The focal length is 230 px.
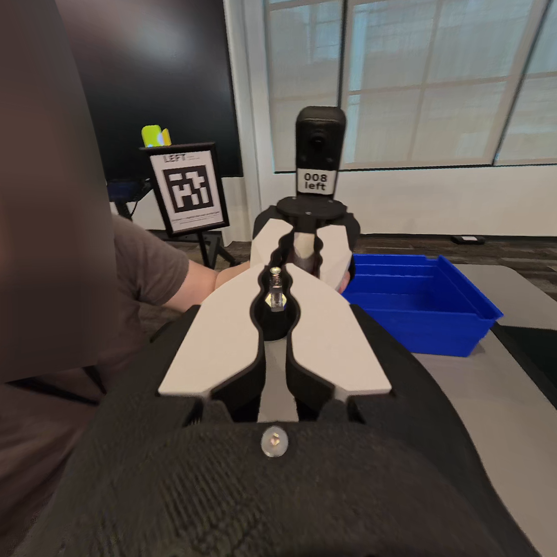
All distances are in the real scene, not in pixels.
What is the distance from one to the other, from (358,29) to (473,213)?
2.140m

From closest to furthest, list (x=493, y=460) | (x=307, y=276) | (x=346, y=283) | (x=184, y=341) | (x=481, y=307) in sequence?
(x=184, y=341)
(x=307, y=276)
(x=346, y=283)
(x=493, y=460)
(x=481, y=307)

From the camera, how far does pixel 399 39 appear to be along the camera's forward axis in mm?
2082

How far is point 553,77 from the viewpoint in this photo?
6.585 feet

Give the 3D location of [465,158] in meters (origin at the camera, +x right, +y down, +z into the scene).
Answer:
(1.918, -1.229, 2.393)

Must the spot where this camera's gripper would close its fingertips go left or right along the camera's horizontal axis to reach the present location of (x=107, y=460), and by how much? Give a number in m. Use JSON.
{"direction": "left", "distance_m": 0.036}

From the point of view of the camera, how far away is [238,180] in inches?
104.21

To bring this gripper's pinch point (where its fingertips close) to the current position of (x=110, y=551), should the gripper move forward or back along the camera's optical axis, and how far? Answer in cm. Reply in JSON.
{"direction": "back", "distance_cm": 10.8}

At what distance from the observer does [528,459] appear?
276 mm

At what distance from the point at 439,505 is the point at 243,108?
110.75 inches

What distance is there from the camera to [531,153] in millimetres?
2270

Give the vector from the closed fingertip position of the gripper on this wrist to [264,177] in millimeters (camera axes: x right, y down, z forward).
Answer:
(-167, -1201, 2645)

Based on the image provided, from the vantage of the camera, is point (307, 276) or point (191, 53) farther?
point (191, 53)

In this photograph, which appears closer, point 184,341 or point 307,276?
point 184,341

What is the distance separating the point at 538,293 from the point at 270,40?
2960 mm

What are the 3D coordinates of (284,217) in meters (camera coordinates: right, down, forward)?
(0.006, -0.062, 0.236)

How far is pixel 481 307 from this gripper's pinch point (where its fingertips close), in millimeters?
407

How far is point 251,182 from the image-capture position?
2609 millimetres

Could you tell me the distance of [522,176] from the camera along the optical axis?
2325 mm

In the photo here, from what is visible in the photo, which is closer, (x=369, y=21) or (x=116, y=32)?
(x=116, y=32)

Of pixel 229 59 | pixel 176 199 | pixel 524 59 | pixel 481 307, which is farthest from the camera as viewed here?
pixel 524 59

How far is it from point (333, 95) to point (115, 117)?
2017mm

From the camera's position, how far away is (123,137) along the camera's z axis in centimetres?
141.5

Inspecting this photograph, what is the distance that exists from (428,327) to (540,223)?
3.375 m

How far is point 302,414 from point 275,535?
335 mm

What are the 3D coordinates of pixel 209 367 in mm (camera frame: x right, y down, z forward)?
(-21, 27, 71)

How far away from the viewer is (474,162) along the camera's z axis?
2.394 m
